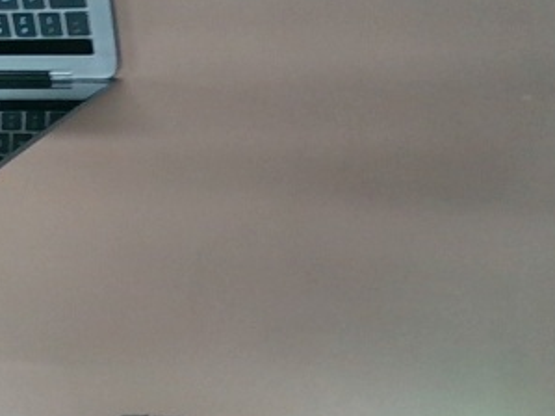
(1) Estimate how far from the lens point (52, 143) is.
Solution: Estimated at 50.6 centimetres.
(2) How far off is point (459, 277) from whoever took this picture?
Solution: The camera is 51.2 centimetres from point (459, 277).
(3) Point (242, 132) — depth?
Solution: Estimated at 48.2 centimetres.
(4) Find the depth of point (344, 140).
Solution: Close to 47.4 centimetres.
